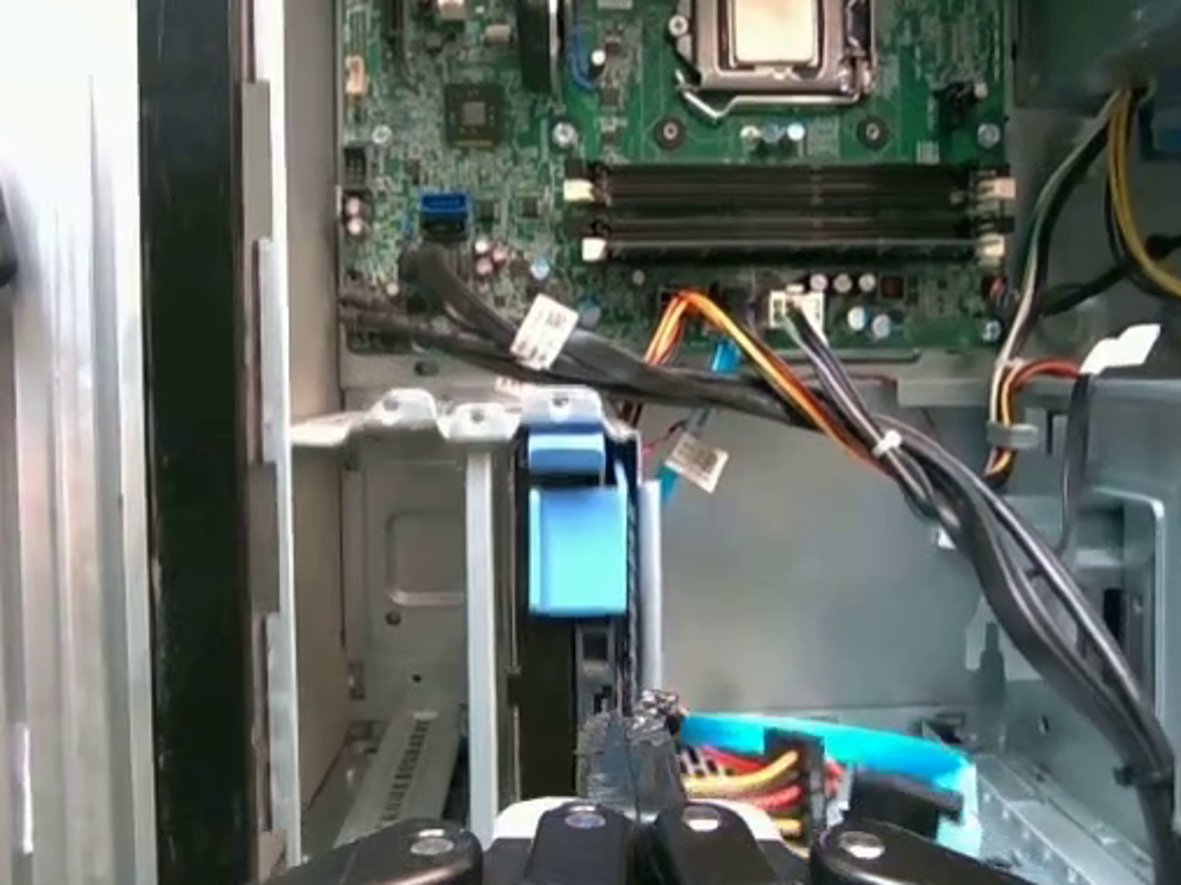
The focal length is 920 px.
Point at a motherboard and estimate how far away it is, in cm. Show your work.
Location: (665, 57)
Edges: (343, 90), (1005, 90)
Span in pixels = 1005 - 343 = 662 px
True span: about 24.3 cm
Depth = focal length * true span / span in pixels = 920 * 24.3 / 662 = 33.8 cm
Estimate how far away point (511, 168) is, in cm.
33.4
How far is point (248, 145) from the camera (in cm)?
18.2
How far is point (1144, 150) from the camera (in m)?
0.35
